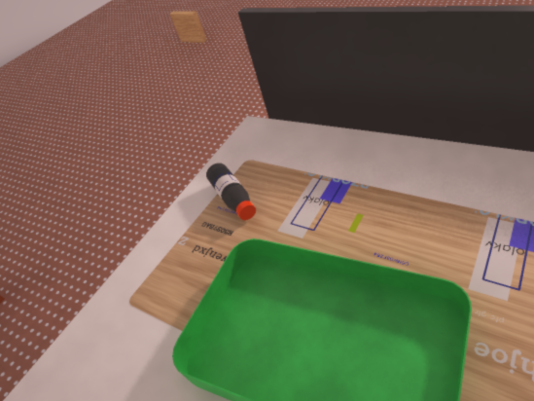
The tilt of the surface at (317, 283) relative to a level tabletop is 0°.
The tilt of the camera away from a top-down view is 47°.
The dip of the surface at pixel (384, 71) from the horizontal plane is 90°.
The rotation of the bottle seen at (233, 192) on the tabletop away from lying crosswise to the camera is 61°.
